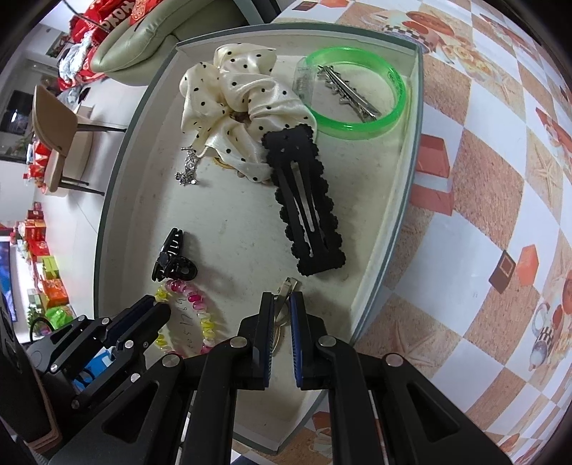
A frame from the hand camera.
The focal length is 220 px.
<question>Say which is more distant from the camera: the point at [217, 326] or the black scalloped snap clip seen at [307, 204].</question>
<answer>Given the point at [217, 326] and the black scalloped snap clip seen at [307, 204], the farther one from the lens is the point at [217, 326].</answer>
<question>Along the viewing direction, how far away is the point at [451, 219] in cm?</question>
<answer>The range from the camera to the point at [451, 219] is 10.4 cm.</answer>
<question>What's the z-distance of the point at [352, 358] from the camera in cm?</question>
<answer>Measured from the camera, the point at [352, 358] is 6.6 cm away.</answer>
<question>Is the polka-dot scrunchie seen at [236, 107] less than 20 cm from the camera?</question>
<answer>Yes.</answer>
